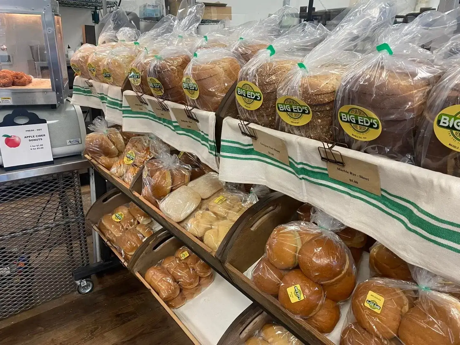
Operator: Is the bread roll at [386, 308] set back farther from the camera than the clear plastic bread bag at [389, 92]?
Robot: Yes
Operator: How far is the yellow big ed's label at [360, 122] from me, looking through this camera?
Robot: Approx. 70.5 cm
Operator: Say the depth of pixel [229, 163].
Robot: Approx. 97.9 cm
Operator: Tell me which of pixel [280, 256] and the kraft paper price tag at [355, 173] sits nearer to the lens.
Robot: The kraft paper price tag at [355, 173]
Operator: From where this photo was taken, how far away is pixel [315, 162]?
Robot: Approx. 79.4 cm
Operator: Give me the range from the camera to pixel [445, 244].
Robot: Approx. 64.2 cm
